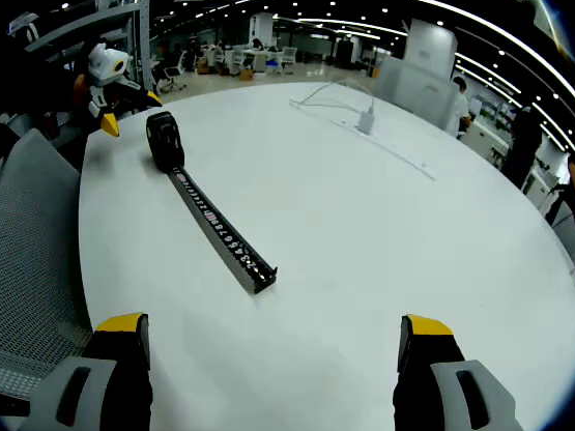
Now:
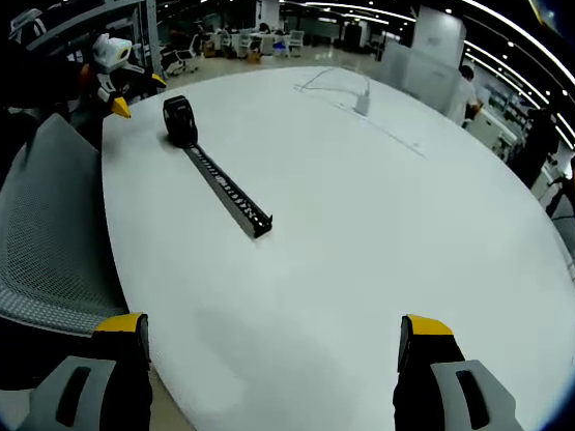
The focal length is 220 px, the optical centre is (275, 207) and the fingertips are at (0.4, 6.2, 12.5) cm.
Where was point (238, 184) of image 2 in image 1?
[231, 224]
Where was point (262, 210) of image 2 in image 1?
[263, 260]
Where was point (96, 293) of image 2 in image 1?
[67, 351]
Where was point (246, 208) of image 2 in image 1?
[242, 255]
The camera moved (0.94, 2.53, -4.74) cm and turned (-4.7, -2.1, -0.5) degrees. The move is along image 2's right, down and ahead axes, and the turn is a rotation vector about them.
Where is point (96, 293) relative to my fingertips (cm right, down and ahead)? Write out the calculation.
Same point in image 1: (67, 351)
Lens distortion: too large to triangulate
Depth ≈ 16.5 cm
Right of the camera ≈ -19.3 cm
Down from the camera ≈ 9.3 cm
From the fingertips = (right, down, depth) - fingertips = (-19.3, 9.3, 16.5) - (0.4, 6.2, 12.5) = (-19.7, 3.1, 4.0) cm
Between the fingers? no
